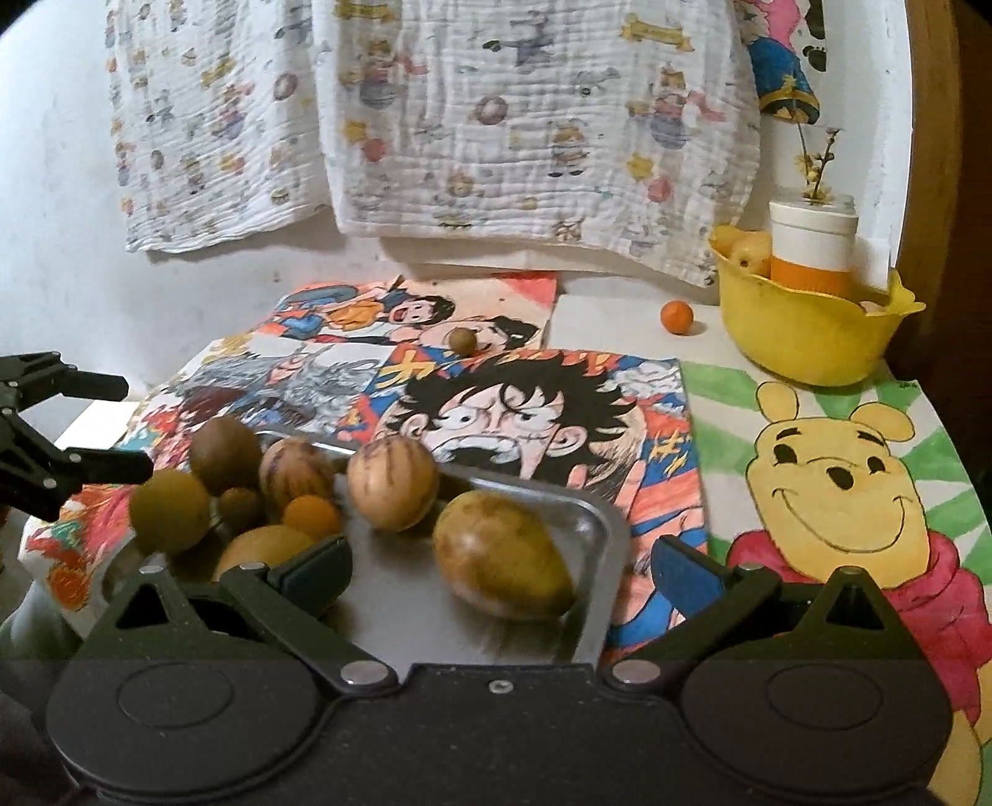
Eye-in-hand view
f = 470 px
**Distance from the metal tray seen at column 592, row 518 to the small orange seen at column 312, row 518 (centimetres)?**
15.6

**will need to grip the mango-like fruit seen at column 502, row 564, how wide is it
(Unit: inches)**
2.0

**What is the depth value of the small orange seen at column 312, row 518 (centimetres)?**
24.0

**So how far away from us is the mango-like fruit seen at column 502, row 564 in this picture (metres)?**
0.193

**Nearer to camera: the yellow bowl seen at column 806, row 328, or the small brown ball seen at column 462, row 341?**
yellow bowl

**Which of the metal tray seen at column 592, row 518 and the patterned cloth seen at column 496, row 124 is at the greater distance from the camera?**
patterned cloth

